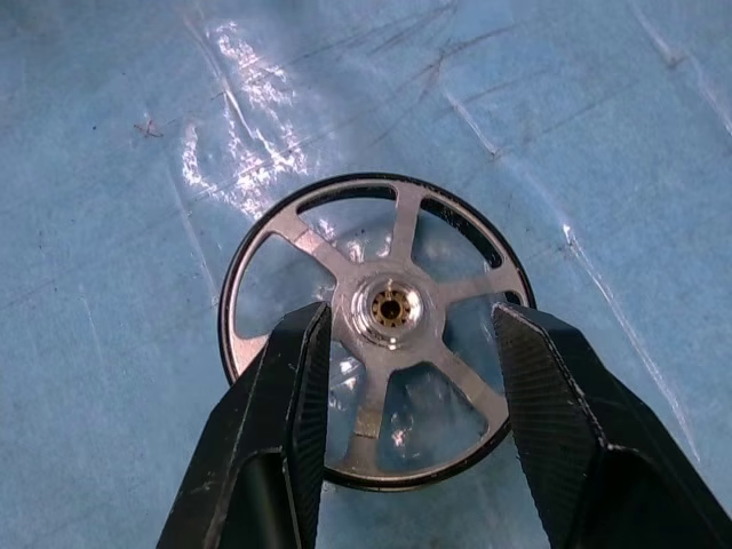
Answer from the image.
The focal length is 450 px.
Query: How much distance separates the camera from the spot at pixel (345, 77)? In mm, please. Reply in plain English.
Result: 164 millimetres, roughly.
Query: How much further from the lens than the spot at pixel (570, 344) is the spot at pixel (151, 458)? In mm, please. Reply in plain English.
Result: Estimated 58 millimetres.
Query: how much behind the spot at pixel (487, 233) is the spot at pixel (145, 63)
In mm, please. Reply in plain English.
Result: 38 millimetres behind.
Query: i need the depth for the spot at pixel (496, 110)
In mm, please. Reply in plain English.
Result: I'd say 154 millimetres.
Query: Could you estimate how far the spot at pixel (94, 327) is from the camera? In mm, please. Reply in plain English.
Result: Maybe 147 millimetres.
